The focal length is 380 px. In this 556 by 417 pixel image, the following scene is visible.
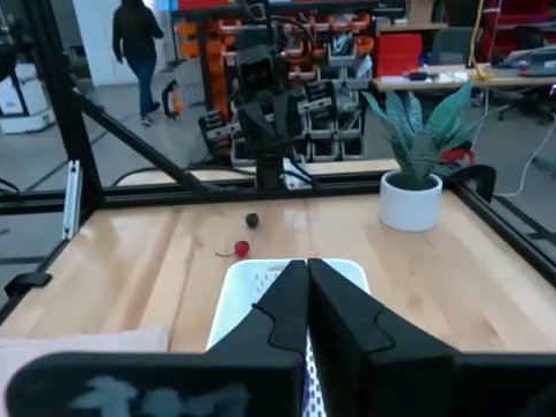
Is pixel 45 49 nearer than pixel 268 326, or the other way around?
pixel 268 326

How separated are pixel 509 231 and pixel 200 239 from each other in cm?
51.6

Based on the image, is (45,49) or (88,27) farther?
(88,27)

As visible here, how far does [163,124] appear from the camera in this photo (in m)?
4.609

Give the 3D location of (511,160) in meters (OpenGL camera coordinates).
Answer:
(2.184, 0.449, -3.534)

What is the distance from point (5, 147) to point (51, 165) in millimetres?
1228

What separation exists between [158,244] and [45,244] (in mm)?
2166

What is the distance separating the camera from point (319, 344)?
0.086m

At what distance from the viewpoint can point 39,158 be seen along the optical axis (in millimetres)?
3925

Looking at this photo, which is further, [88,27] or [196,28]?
[88,27]

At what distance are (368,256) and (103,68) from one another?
5.892 m

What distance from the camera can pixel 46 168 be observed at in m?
3.615

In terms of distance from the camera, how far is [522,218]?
2.589 metres

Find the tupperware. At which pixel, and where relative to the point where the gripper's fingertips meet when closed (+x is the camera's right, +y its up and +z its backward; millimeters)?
[244,284], offset (-47, -70, -332)

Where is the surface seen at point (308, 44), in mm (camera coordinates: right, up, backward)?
(191, 1030, -2359)

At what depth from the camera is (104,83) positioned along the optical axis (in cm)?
556.8

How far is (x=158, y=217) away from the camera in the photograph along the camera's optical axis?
29.10 inches

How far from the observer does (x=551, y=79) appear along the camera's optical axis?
2.433 meters
